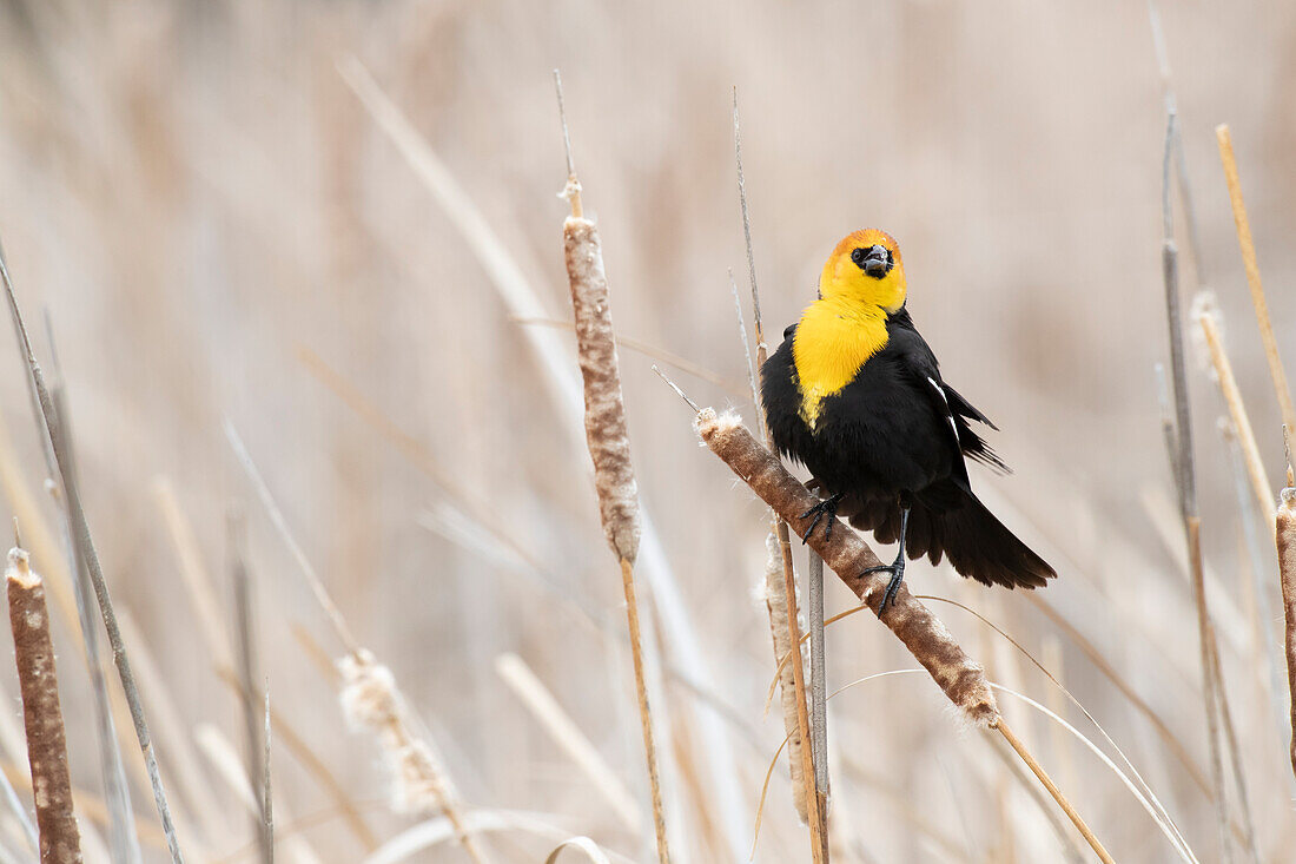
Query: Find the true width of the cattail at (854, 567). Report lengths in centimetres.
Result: 2.0 centimetres
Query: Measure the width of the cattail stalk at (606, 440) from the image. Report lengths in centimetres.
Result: 2.0 centimetres
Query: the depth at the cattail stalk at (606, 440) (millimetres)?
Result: 742 millimetres
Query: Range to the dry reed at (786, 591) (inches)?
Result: 30.2 inches
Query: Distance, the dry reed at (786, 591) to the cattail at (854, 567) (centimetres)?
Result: 4.2 centimetres
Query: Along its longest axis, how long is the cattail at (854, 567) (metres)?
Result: 0.217 metres
